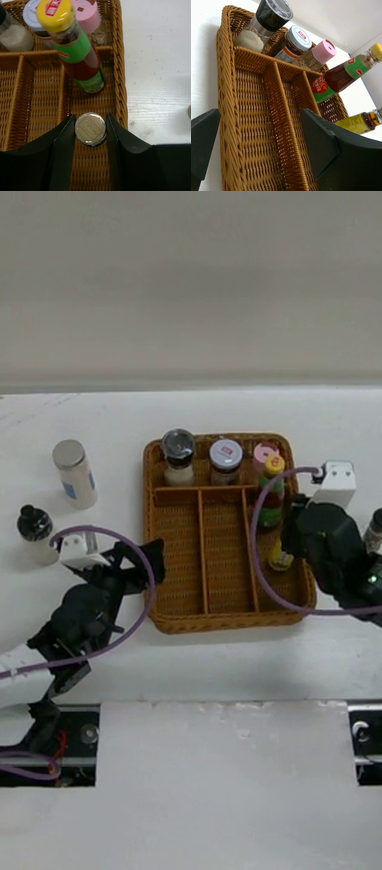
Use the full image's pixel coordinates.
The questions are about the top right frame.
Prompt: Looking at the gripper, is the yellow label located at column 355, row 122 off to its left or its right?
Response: right

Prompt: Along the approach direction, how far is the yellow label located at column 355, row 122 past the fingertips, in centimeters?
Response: approx. 6.5 centimeters

